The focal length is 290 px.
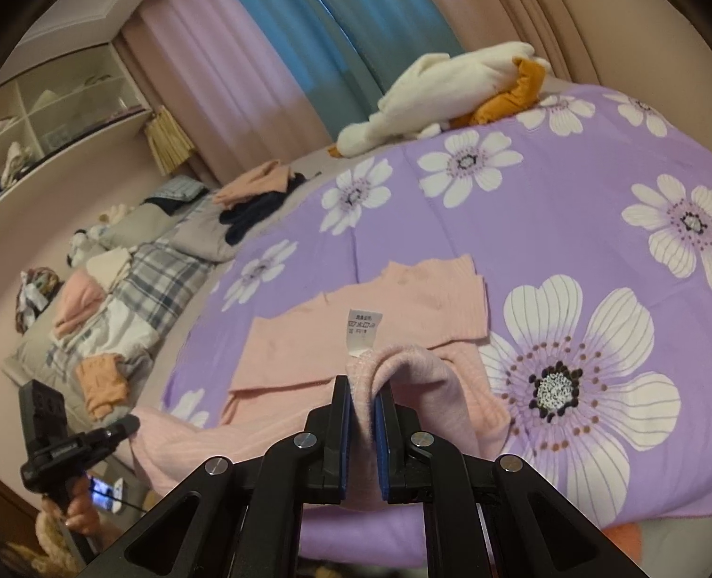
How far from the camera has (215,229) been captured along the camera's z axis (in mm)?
1068

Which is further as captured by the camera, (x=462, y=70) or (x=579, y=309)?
(x=462, y=70)

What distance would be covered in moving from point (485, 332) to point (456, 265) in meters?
0.120

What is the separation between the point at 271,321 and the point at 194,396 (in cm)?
21.9

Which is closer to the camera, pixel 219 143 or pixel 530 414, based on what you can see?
pixel 530 414

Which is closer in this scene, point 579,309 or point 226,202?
point 579,309

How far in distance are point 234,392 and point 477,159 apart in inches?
24.42

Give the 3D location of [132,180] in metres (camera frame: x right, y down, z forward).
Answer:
(-1.396, -0.710, 1.331)

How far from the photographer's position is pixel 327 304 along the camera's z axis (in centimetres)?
44.5

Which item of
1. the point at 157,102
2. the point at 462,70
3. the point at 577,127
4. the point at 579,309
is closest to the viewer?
the point at 579,309

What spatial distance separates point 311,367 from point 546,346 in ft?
0.870

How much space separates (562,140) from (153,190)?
202.0cm

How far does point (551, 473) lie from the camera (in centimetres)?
13.8

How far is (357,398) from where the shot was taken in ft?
0.333

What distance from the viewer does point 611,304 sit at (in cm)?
19.8

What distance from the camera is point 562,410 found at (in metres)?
0.165

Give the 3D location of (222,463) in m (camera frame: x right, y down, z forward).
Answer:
(-0.036, 0.046, 0.061)

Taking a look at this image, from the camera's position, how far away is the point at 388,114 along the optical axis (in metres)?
0.742

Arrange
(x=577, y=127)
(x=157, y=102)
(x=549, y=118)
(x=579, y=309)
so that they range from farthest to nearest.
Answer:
(x=157, y=102)
(x=549, y=118)
(x=577, y=127)
(x=579, y=309)

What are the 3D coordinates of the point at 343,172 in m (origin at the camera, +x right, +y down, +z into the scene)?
(-0.036, -0.333, 0.783)

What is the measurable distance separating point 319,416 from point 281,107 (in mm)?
1701

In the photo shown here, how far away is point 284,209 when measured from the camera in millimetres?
895

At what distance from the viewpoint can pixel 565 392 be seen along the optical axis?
0.570ft
